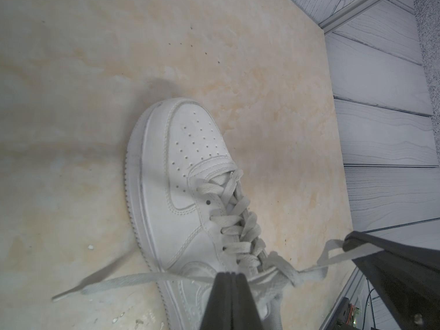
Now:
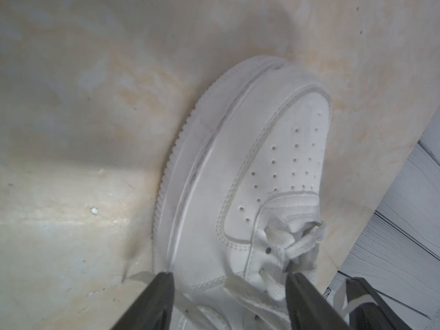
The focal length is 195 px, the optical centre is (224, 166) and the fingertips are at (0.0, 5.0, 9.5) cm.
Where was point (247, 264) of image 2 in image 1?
[200, 219]
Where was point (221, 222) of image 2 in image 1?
[170, 202]
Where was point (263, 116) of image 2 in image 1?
[161, 131]
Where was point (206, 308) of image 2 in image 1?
[189, 264]
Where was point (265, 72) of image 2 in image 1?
[153, 110]
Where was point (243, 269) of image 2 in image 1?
[200, 223]
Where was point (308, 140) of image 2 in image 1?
[196, 128]
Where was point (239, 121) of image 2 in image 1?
[149, 140]
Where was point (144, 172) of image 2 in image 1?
[114, 206]
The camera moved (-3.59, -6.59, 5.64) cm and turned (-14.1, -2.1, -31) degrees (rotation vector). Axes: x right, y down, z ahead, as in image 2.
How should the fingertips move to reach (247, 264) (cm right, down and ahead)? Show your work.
Same point in image 1: (200, 219)
Lens distortion: small
With the camera's turn undone = (200, 219) rotated by (14.1, 2.1, 31) degrees = (197, 155)
Parallax in y = 155 − 264 = -109 px
Pixels from centre = 155 − 166 = -11 px
Depth = (focal length × move down − pixels from centre × move ahead) / parallax = (195 × (-6.59) − (-11) × 5.64) / (-109) = (-1285.05 − (-62.04)) / (-109) = -1223.01 / (-109) = 11.2 cm
Right of the camera ≈ 1.3 cm
Down from the camera ≈ 5.3 cm
From the fingertips = (right, down, depth) − fingertips = (1.3, 5.3, 11.2) − (0.0, 5.0, 9.5) = (1.3, 0.3, 1.7) cm
Between the fingers? maybe
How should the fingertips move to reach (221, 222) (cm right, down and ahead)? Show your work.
Same point in image 1: (170, 202)
Lens distortion: small
With the camera's turn undone = (170, 202) rotated by (14.1, 2.1, 31) degrees = (179, 125)
Parallax in y = 125 − 222 = -97 px
Pixels from centre = 125 − 166 = -41 px
Depth = (focal length × move down − pixels from centre × move ahead) / parallax = (195 × (-6.59) − (-41) × 5.64) / (-97) = (-1285.05 − (-231.24)) / (-97) = -1053.81 / (-97) = 10.9 cm
Right of the camera ≈ -0.2 cm
Down from the camera ≈ 2.9 cm
From the fingertips = (right, down, depth) − fingertips = (-0.2, 2.9, 10.9) − (0.0, 5.0, 9.5) = (-0.2, -2.1, 1.4) cm
Between the fingers? no
